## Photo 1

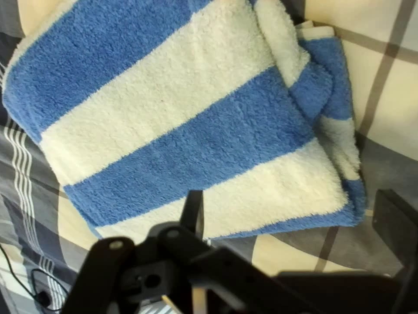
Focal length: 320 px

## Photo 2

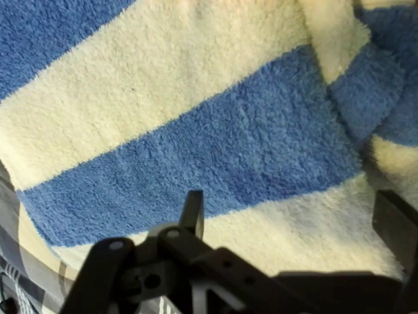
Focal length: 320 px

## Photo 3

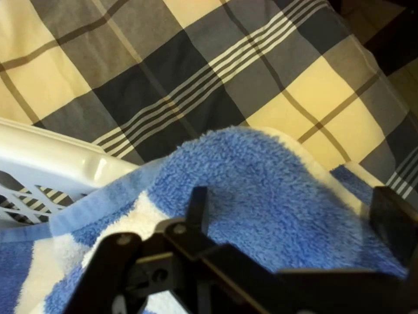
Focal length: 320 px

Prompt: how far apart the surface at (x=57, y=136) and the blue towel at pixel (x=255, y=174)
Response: 123 mm

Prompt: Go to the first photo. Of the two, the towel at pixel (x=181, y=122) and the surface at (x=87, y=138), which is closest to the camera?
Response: the towel at pixel (x=181, y=122)

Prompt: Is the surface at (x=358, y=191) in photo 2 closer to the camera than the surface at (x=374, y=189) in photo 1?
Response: yes

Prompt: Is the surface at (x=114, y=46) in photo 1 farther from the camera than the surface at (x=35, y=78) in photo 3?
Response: no

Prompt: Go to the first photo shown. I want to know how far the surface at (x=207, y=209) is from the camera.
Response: 355 mm

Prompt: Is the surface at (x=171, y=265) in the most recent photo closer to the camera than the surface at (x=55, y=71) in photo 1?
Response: yes

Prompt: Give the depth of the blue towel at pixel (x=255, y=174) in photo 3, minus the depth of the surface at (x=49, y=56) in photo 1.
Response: -180 mm

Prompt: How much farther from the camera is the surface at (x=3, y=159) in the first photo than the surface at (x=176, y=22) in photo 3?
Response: 90 mm

